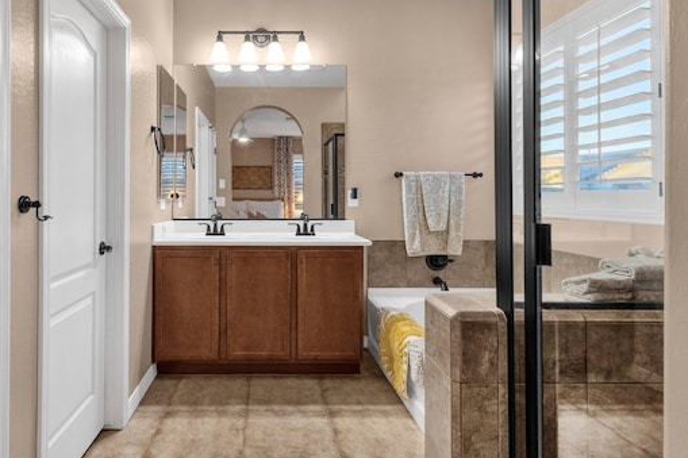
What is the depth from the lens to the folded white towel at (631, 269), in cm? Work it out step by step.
Opposite edges: (599, 268), (663, 268)
Actual size parallel to the image plane ≈ 13.3 cm
Apparent size = 663 - 599 = 64 px
Focal length ≈ 520 px
Depth = focal length * actual size / apparent size = 520 * 13.3 / 64 = 108.1 cm
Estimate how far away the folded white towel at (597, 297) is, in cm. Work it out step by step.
Opposite edges: (565, 298), (632, 297)
Actual size parallel to the image plane ≈ 15.3 cm
Apparent size = sqrt((632 - 565)^2 + (298 - 297)^2) = 67 px
Depth = focal length * actual size / apparent size = 520 * 15.3 / 67 = 118.7 cm
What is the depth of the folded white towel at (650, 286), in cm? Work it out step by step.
Opposite edges: (634, 285), (663, 285)
Actual size parallel to the image plane ≈ 5.9 cm
Apparent size = 663 - 634 = 29 px
Depth = focal length * actual size / apparent size = 520 * 5.9 / 29 = 105.8 cm
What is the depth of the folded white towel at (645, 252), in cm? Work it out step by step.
Opposite edges: (627, 250), (663, 253)
Actual size parallel to the image plane ≈ 7.2 cm
Apparent size = sqrt((663 - 627)^2 + (253 - 250)^2) = 36 px
Depth = focal length * actual size / apparent size = 520 * 7.2 / 36 = 104.0 cm
